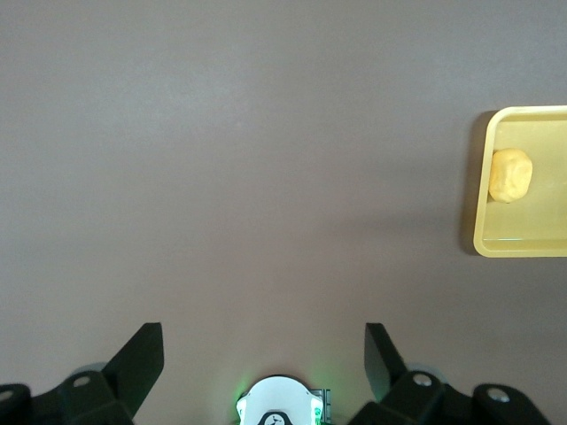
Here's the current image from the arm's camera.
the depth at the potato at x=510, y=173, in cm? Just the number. 56.4
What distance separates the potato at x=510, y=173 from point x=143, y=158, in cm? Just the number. 63.5
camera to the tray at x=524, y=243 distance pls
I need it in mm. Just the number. 630
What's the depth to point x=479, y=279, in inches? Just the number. 25.6
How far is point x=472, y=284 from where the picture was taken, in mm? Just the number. 653
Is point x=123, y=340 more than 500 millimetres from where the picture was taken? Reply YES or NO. YES.
